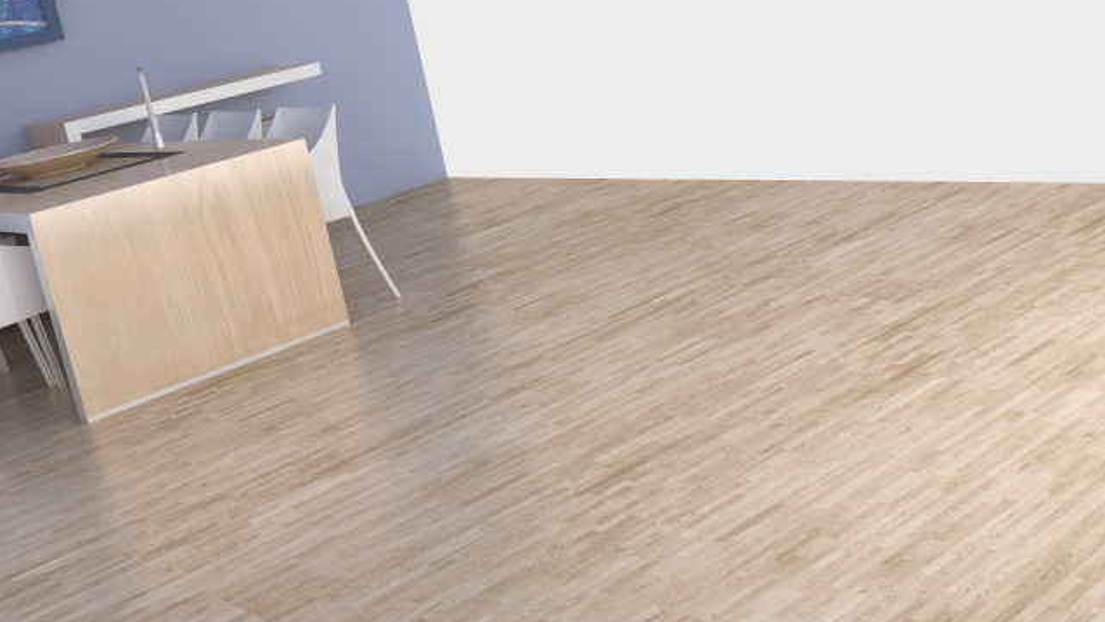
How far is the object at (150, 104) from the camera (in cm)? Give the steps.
Edge pixels: (140, 65), (160, 151)
True size ≈ 35.5 cm
Size in the image = √((160 - 140)² + (151 - 65)²) = 88 px
Focal length ≈ 1540 px
Depth = focal length · true size / size in the image = 1540 · 35.5 / 88 = 621.2 cm
